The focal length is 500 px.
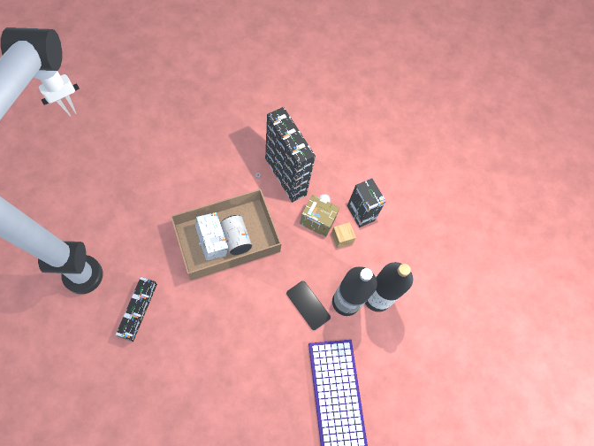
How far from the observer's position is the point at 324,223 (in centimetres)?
157.9

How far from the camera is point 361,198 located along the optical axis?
1557 millimetres

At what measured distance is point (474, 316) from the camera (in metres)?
1.600

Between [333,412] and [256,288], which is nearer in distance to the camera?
[333,412]

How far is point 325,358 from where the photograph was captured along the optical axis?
58.96 inches

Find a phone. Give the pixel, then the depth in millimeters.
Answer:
(308, 305), 1562 millimeters

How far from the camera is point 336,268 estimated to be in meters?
1.623

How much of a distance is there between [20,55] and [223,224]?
29.32 inches

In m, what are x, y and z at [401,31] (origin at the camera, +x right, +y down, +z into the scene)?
(0.409, -0.751, 2.010)

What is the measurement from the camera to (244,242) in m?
1.552

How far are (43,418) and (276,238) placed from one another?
850mm

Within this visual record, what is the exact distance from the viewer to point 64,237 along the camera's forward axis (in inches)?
62.53

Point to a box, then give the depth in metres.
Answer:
(136, 309), 1.485 metres

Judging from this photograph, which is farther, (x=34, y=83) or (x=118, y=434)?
(x=34, y=83)

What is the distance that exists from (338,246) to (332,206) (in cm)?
13.2

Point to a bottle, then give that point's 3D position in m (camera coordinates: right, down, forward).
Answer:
(354, 290), at (0.152, 0.178, 1.341)

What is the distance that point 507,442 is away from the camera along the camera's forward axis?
1.470 m

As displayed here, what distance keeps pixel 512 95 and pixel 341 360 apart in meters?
1.186

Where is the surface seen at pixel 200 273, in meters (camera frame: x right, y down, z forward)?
(-0.299, 0.157, 1.541)

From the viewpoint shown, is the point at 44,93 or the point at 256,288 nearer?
the point at 44,93
